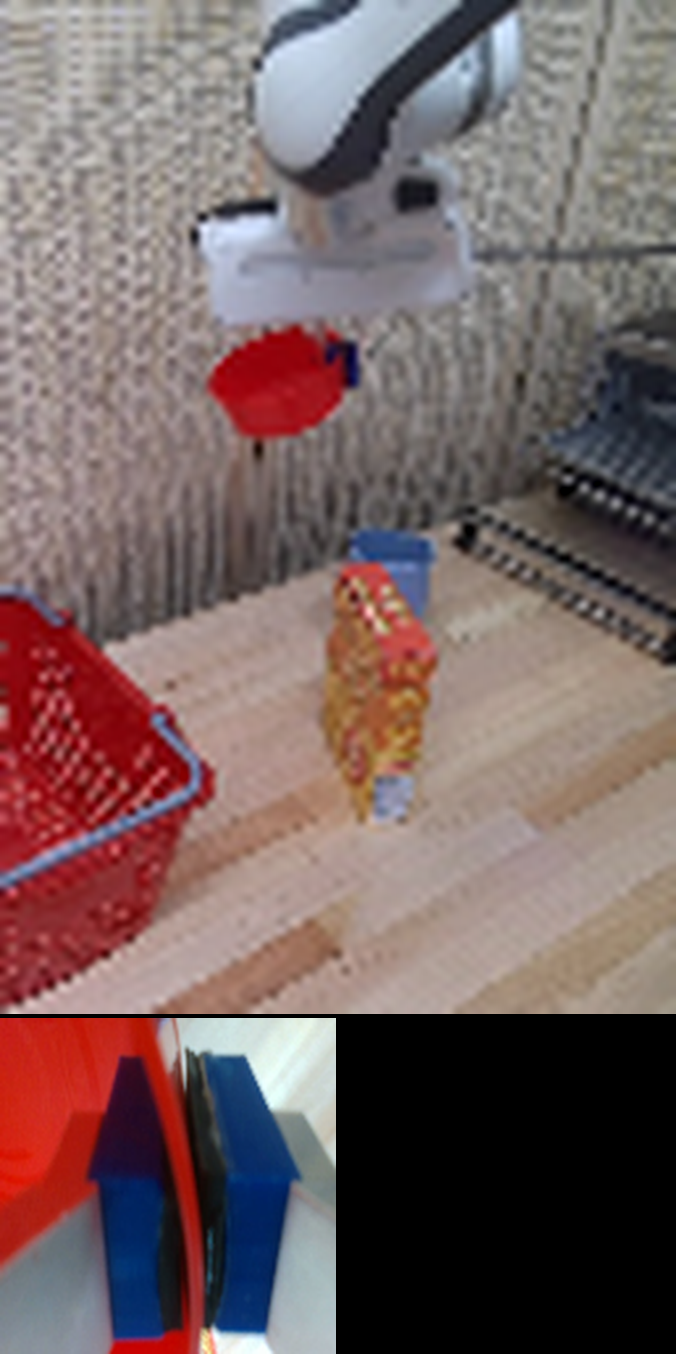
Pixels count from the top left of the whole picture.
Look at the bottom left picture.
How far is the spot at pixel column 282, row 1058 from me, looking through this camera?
36.4 centimetres
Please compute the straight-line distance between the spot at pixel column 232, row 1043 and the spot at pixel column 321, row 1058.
10.8 centimetres
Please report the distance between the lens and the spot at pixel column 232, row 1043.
34.8 centimetres
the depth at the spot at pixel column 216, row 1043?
34.5 centimetres
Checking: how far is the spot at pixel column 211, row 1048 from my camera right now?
34.6 centimetres
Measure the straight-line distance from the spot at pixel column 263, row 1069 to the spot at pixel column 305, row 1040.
5.1 centimetres
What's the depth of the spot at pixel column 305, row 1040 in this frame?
36.1 centimetres
